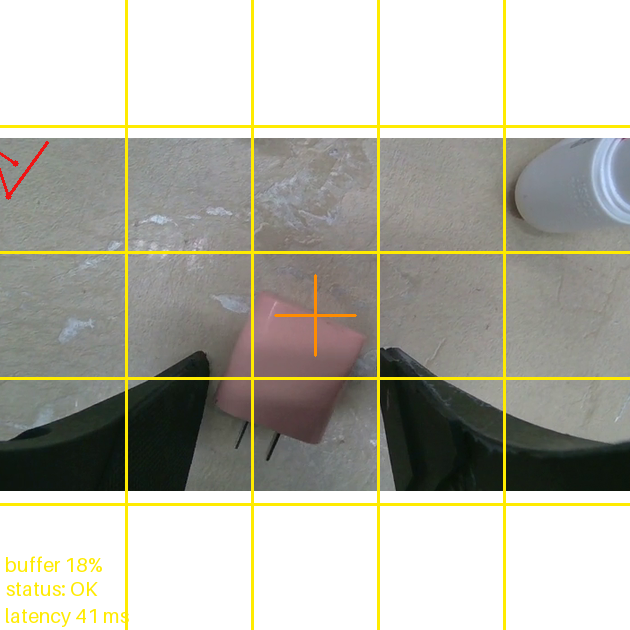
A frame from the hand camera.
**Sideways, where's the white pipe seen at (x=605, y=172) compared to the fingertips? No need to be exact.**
right: 10 cm

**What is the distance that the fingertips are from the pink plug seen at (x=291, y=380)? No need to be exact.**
2 cm

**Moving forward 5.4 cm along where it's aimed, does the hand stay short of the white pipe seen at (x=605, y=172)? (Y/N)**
N

